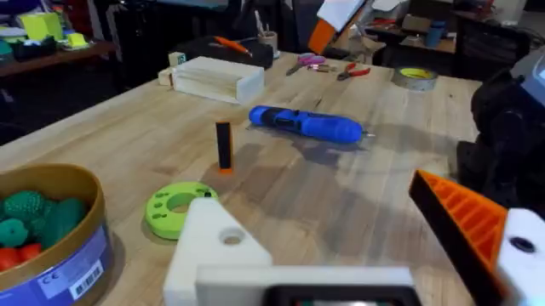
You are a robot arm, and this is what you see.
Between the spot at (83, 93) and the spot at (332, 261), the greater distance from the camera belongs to the spot at (83, 93).
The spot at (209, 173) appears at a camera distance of 46.8 centimetres.
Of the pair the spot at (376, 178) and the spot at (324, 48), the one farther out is the spot at (376, 178).
